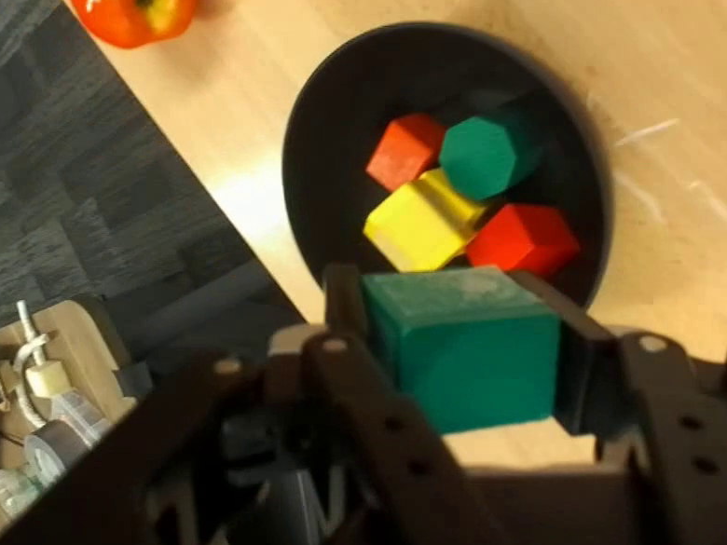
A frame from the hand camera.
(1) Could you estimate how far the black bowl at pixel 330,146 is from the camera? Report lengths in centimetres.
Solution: 37.4
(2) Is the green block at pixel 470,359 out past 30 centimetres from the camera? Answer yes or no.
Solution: no
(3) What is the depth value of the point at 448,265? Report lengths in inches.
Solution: 13.5
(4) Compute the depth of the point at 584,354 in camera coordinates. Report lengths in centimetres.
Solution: 13.0
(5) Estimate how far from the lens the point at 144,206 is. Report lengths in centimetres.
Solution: 200.0
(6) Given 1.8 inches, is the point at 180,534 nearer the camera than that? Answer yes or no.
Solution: no
